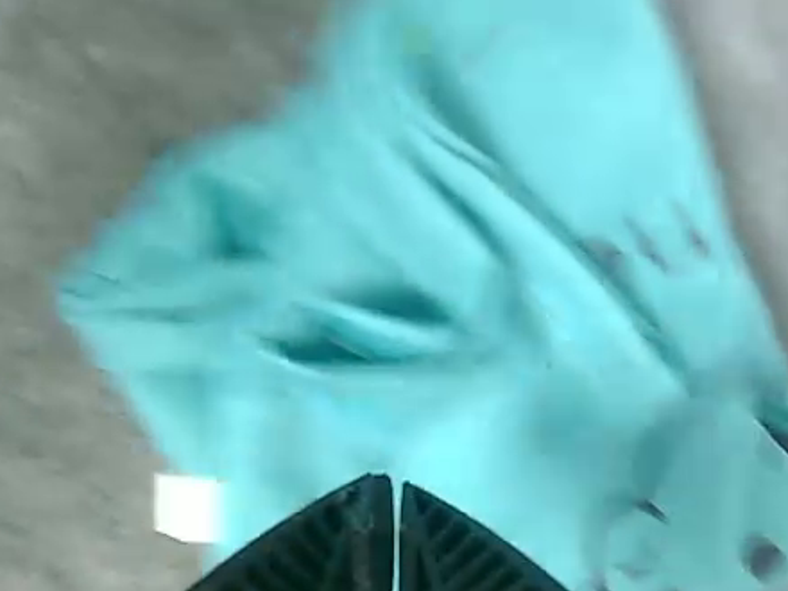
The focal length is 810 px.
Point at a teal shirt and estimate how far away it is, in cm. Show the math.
Location: (450, 298)
Endpoints: (159, 445), (725, 212)
Apparent span = √((725 − 159)² + (445 − 212)²) = 612 px
True span ≈ 14.2 cm
Distance = focal length × true span ÷ apparent span = 810 × 14.2 ÷ 612 = 18.8 cm
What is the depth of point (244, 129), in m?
0.169
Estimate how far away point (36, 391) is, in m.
0.189
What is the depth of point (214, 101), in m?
0.167
